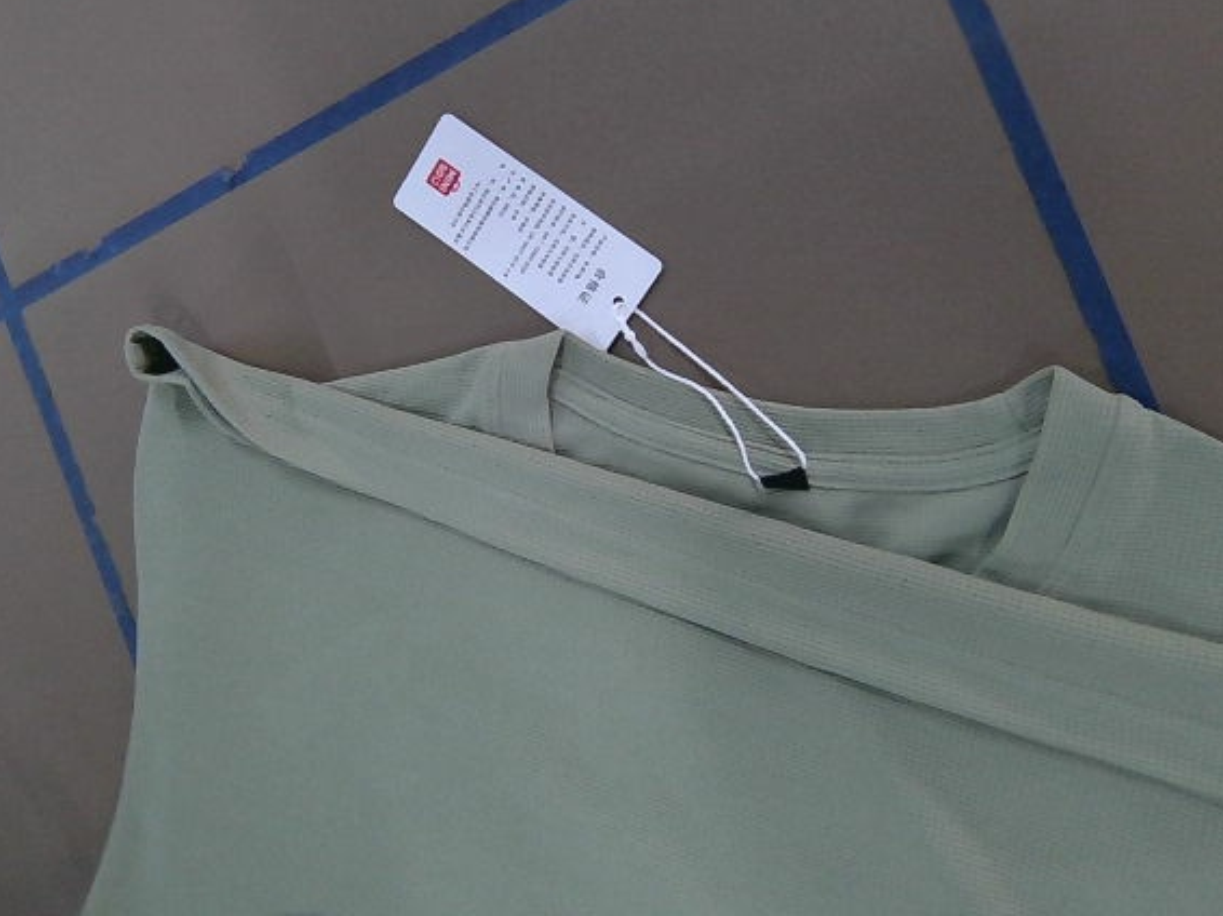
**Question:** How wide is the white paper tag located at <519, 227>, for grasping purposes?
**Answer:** About 38 mm.

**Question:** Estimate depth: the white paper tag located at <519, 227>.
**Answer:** Looks like 362 mm.

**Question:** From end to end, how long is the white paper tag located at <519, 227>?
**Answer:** 98 mm.

